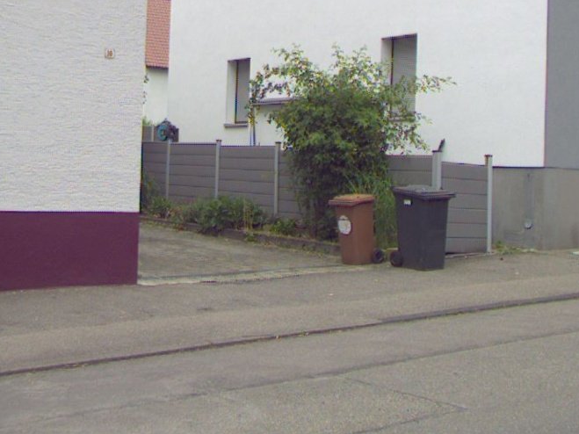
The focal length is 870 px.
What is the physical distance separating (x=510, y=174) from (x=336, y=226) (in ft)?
12.1

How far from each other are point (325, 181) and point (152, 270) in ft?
13.7

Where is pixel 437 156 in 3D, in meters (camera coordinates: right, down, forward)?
(2.05, -0.86, 12.95)

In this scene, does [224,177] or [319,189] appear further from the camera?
[224,177]

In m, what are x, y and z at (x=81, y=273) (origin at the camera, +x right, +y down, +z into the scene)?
(-2.26, 0.60, 9.24)

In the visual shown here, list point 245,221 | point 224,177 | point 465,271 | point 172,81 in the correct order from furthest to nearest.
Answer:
point 172,81
point 224,177
point 245,221
point 465,271

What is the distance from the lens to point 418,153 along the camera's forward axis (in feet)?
42.7

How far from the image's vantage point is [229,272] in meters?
10.5

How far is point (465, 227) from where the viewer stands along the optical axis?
44.1 ft

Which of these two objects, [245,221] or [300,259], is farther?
[245,221]

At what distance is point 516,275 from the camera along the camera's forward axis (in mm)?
11109

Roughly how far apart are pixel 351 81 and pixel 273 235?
281 centimetres

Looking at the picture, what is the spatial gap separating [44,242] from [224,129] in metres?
11.5

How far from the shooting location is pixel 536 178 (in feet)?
46.7

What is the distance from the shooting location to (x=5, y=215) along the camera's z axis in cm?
860

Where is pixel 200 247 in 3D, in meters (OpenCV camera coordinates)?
(-1.31, 0.42, 12.62)

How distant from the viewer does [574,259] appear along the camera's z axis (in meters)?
12.7

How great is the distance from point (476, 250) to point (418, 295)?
3827 mm

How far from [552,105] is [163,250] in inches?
257

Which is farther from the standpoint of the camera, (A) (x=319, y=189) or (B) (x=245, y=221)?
(B) (x=245, y=221)

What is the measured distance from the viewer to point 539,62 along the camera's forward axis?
46.3 feet

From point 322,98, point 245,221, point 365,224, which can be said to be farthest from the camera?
point 245,221

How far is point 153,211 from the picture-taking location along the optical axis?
17.3 meters
